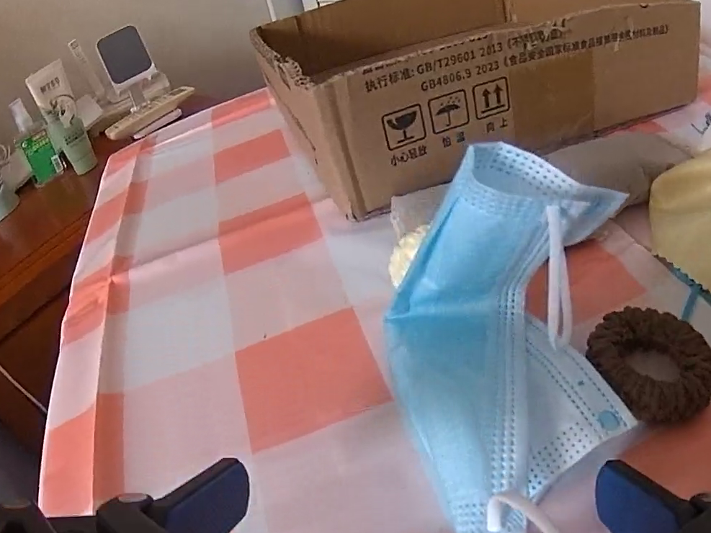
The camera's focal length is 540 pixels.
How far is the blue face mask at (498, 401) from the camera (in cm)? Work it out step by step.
Real size: about 10.1 cm
Opposite edges: (454, 527), (576, 183)
Apparent size = sqrt((576 - 454)^2 + (527 - 183)^2) = 365 px
Distance = focal length * real size / apparent size = 540 * 10.1 / 365 = 14.9 cm
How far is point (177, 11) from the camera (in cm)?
76.5
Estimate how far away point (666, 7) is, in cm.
24.6
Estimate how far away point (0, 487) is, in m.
0.399
